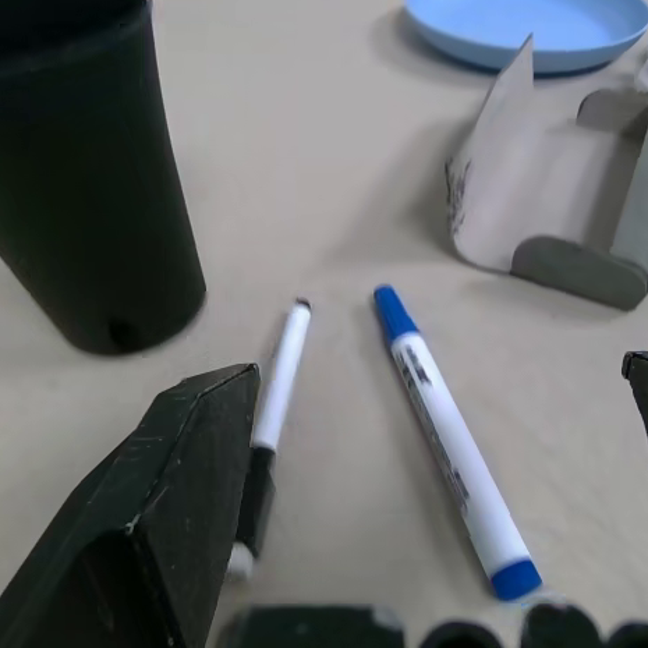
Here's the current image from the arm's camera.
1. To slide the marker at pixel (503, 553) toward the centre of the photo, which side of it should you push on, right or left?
right
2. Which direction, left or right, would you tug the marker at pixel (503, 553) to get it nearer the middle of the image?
left
